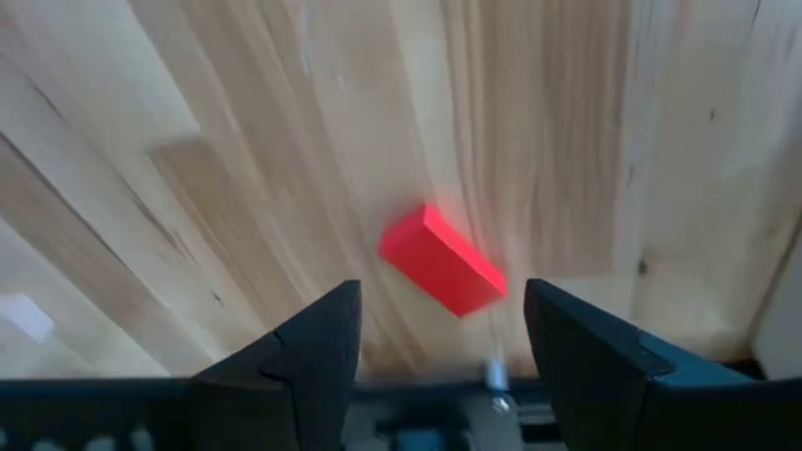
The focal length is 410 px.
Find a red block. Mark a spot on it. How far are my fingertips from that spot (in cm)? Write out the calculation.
Where the fingertips would meet: pixel (448, 295), depth ≈ 10.9 cm
Red block: pixel (424, 248), depth ≈ 18.7 cm
Ahead = object depth - fingertip depth = 18.7 - 10.9 = 7.8 cm
Right of the fingertips ≈ -0.4 cm
Down from the fingertips ≈ -0.8 cm
Straight-line distance = √(ahead² + right² + down²) = √(7.8² + (-0.4)² + (-0.8)²) = 7.9 cm
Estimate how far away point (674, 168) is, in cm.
16.7
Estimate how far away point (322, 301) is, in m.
0.091
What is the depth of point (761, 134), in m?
0.156
